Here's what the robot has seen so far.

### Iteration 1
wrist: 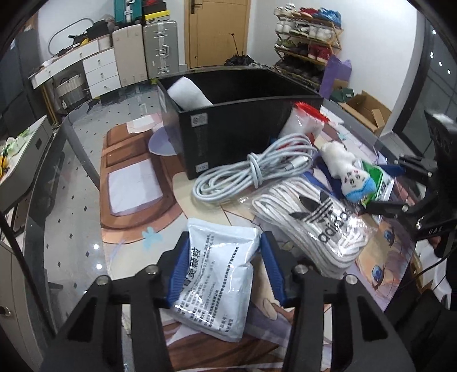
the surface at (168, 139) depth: 0.213 metres
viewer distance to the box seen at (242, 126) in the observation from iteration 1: 0.151 metres

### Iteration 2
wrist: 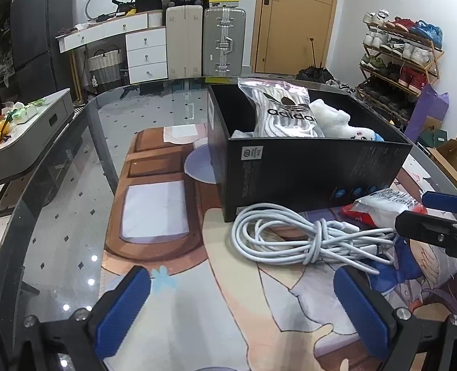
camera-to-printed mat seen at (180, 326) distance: 0.109 metres
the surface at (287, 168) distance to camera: 0.144 metres

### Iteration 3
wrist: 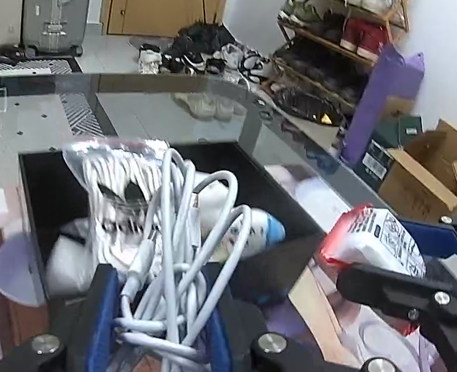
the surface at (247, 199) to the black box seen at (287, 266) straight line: 0.076 metres
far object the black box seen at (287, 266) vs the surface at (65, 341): the black box seen at (287, 266)
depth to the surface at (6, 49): 1.540 metres
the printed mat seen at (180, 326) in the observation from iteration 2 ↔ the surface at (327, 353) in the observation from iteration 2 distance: 0.093 metres
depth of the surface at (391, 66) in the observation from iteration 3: 1.351 metres
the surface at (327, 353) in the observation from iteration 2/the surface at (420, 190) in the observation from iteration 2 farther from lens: the surface at (420, 190) in the observation from iteration 2
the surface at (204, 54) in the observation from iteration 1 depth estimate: 1.856 metres
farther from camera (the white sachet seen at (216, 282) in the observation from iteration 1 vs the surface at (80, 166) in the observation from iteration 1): the surface at (80, 166) in the observation from iteration 1
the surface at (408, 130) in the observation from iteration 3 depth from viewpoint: 1.407 metres
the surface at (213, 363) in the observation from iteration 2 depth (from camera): 0.093 metres
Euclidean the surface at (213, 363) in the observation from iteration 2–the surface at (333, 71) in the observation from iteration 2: 2.824 metres
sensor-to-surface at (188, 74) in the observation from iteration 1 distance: 0.189 metres
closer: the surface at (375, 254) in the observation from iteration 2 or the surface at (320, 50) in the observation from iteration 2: the surface at (375, 254) in the observation from iteration 2
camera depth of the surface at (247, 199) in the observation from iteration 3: 0.293 metres
